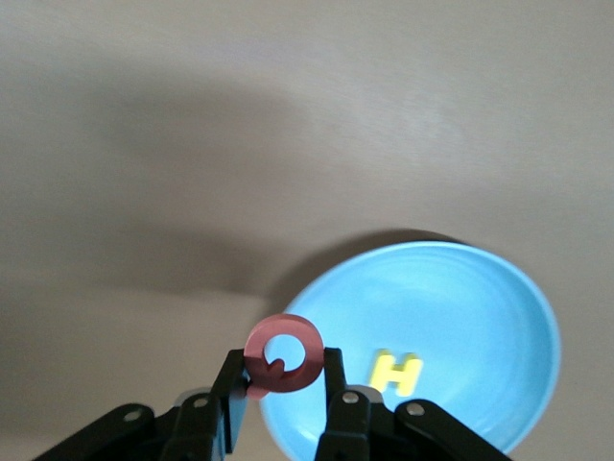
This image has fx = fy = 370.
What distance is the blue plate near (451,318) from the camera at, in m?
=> 0.253 meters
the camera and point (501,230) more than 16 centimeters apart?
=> Yes
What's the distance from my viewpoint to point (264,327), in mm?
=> 146 millimeters
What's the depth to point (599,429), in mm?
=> 297 millimeters
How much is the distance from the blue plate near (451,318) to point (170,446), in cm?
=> 21.1 centimeters
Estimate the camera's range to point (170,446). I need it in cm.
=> 8.9 centimeters
